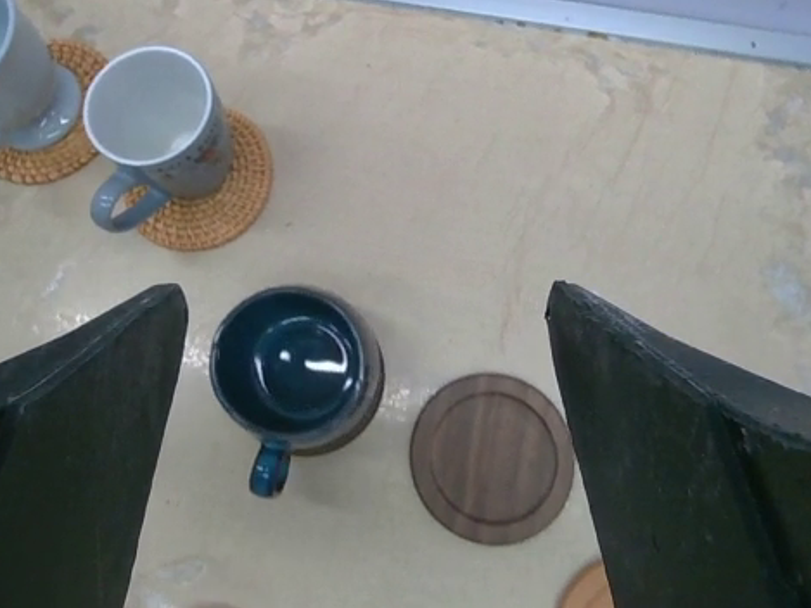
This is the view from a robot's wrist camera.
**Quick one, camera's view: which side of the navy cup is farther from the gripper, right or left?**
Left

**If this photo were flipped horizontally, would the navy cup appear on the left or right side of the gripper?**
Right

